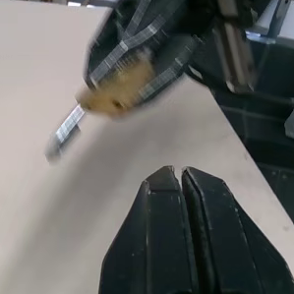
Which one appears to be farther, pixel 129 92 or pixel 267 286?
pixel 129 92

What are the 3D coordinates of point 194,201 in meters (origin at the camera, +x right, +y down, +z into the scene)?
(0.009, 0.011, 0.077)

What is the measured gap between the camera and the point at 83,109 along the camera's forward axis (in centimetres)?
14.4

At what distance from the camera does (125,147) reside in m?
0.35

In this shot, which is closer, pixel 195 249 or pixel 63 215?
pixel 195 249

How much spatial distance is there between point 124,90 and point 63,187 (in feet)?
0.59

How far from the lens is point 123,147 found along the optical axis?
34.7 centimetres

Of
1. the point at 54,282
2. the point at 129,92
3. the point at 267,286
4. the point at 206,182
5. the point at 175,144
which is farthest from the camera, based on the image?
the point at 175,144

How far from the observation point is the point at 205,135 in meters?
0.38

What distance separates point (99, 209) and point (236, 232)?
228mm

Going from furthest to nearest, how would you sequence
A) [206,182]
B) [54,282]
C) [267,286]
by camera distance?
[54,282] → [206,182] → [267,286]

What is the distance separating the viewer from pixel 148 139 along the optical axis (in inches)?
14.30

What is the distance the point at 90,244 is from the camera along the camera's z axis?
26.4cm

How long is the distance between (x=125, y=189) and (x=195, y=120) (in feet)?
0.41

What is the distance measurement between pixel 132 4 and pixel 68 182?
0.601 ft

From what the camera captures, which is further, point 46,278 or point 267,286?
point 46,278

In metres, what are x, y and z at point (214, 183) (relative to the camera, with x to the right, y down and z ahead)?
(0.014, 0.008, 0.082)

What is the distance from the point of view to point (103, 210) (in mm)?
290

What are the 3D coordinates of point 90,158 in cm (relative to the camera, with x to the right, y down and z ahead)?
(-4.7, 1.0, 33.0)

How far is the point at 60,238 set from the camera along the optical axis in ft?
0.87

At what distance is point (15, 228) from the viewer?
10.39 inches
